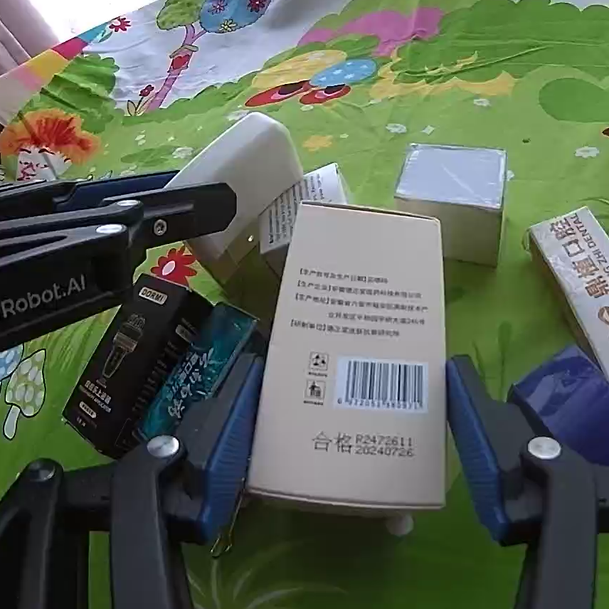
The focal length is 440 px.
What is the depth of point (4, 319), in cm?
6.5
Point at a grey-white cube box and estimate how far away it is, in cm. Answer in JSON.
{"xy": [457, 186], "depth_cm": 16.7}
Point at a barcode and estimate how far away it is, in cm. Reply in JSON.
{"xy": [366, 385], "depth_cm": 10.9}
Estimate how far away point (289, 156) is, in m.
0.18
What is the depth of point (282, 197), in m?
0.19
